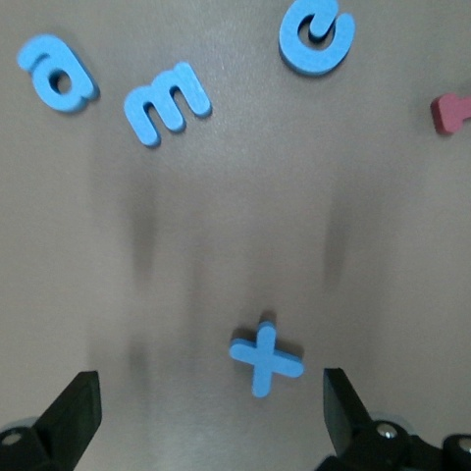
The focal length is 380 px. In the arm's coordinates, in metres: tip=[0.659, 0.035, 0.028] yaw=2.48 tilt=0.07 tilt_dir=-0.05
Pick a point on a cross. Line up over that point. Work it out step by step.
Cross: at (260, 353)
Spot straight below the gripper: (218, 345)
Offset right in the image ≈ 0.021 m
Offset up in the image ≈ -0.001 m
Image right, in the arm's axes = (cos(yaw), sin(yaw)) = (cos(2.48), sin(2.48)) = (-0.789, 0.614)
Image up, in the arm's axes = (-sin(yaw), cos(yaw)) = (-0.614, -0.789)
Move = offset right * image right + offset up * image up = 0.021 * (-0.789, 0.614) + (-0.001) * (-0.614, -0.789) = (-0.016, 0.014) m
New position = tip + move = (0.659, 0.035) + (-0.016, 0.014) = (0.643, 0.049) m
Distance to move = sqrt((-0.016)^2 + 0.014^2) = 0.021 m
Lined up to begin with (within 0.02 m)? 0.021 >= 0.02, so no
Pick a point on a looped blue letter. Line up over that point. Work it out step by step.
Looped blue letter: at (46, 58)
Spot straight below the gripper: (218, 345)
Offset right in the image ≈ -0.073 m
Offset up in the image ≈ 0.138 m
Image right, in the arm's axes = (cos(yaw), sin(yaw)) = (cos(2.48), sin(2.48)) = (-0.789, 0.614)
Image up, in the arm's axes = (-sin(yaw), cos(yaw)) = (-0.614, -0.789)
Move = offset right * image right + offset up * image up = -0.073 * (-0.789, 0.614) + 0.138 * (-0.614, -0.789) = (-0.027, -0.154) m
New position = tip + move = (0.659, 0.035) + (-0.027, -0.154) = (0.632, -0.119) m
Distance to move = sqrt((-0.027)^2 + (-0.154)^2) = 0.156 m
Lined up to begin with (within 0.02 m)? 0.156 >= 0.02, so no
